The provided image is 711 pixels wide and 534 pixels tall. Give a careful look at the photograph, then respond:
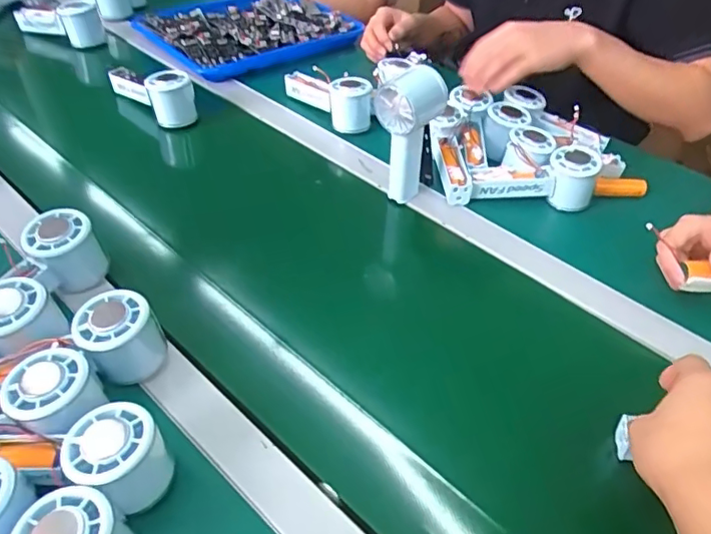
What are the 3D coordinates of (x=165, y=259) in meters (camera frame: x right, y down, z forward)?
(-0.529, -0.020, 1.588)

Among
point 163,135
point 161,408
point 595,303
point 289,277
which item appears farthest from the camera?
point 289,277

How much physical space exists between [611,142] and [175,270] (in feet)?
4.004

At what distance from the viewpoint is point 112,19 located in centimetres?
102.6

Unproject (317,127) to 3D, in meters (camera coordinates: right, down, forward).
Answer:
(-0.054, -0.201, 0.807)

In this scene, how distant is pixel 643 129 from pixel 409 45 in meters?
0.440

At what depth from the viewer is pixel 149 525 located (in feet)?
1.302

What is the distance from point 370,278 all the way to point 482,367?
27.4cm

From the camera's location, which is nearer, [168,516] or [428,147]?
[168,516]

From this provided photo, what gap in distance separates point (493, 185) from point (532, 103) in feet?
0.543

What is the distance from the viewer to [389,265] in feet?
2.403

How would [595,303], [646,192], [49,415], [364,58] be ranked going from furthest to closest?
[364,58], [646,192], [595,303], [49,415]

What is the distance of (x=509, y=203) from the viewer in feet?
2.209

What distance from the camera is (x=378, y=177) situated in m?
0.713

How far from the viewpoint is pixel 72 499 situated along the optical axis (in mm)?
344

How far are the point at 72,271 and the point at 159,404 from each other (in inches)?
6.24

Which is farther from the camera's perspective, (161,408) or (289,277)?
(289,277)

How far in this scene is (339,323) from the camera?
147.3 centimetres

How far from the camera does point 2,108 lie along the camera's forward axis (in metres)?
1.239

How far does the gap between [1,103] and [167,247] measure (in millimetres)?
504

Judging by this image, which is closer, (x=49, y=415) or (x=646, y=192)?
(x=49, y=415)

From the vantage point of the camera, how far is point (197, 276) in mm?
1565

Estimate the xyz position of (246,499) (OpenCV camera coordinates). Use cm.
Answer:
(-7.8, 16.8, 41.0)
